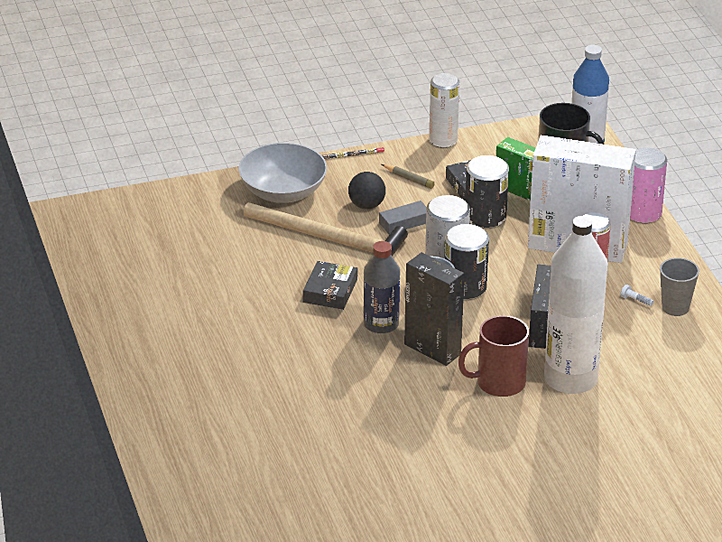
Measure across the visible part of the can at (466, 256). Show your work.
True span ≈ 12.7 cm
Edges: (466, 224), (466, 299)
Span in pixels = 299 − 224 = 75 px
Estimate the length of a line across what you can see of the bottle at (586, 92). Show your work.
True span ≈ 6.3 cm
Edges: (572, 92), (607, 94)
Span in pixels = √((607 − 572)² + (94 − 92)²) = 35 px
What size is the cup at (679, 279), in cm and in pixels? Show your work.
True span ≈ 9.7 cm
Edges: (679, 257), (679, 315)
Span in pixels = 315 − 257 = 58 px
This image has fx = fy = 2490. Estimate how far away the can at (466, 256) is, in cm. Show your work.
Distance = focal length × true span ÷ span in pixels = 2490 × 12.7 ÷ 75 = 421.6 cm
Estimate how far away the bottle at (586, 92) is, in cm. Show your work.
Distance = focal length × true span ÷ span in pixels = 2490 × 6.3 ÷ 35 = 448.2 cm
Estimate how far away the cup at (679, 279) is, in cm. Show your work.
Distance = focal length × true span ÷ span in pixels = 2490 × 9.7 ÷ 58 = 416.4 cm
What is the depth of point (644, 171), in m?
4.310
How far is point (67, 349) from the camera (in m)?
3.428
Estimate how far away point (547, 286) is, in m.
4.107
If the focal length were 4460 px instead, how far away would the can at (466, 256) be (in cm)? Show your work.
Distance = focal length × true span ÷ span in pixels = 4460 × 12.7 ÷ 75 = 755.2 cm
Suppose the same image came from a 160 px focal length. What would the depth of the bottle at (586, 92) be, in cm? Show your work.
Distance = focal length × true span ÷ span in pixels = 160 × 6.3 ÷ 35 = 28.8 cm
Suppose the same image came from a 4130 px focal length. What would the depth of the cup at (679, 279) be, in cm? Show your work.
Distance = focal length × true span ÷ span in pixels = 4130 × 9.7 ÷ 58 = 690.7 cm
